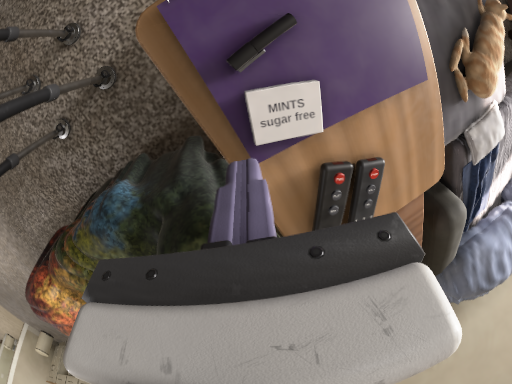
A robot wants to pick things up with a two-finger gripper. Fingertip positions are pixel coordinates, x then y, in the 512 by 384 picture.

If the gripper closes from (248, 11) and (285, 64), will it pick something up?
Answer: Yes

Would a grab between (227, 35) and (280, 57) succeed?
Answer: Yes

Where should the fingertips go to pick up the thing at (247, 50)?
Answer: [[249, 27], [275, 57]]

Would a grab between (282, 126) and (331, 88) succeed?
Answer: No

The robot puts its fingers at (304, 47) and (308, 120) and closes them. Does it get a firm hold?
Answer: No

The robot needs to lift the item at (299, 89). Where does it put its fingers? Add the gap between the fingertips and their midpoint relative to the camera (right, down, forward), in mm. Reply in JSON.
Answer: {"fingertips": [[279, 74], [289, 144]], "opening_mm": 83, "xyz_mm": [32, -89, 236]}

